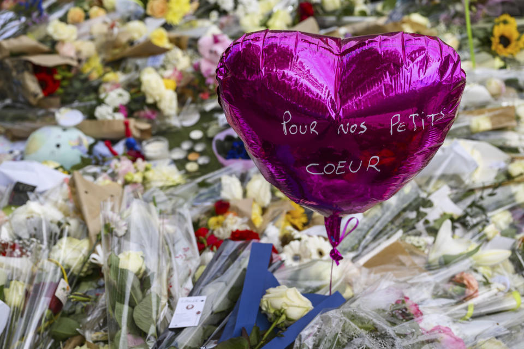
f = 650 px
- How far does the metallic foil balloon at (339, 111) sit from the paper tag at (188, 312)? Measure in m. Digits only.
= 0.44
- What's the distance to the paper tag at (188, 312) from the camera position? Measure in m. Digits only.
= 1.11
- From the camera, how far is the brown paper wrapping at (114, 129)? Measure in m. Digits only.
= 1.96
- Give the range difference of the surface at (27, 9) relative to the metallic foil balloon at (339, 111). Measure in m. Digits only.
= 1.27
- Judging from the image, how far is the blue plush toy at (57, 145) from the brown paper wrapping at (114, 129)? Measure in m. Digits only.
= 0.20
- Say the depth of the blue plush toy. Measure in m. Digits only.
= 1.82
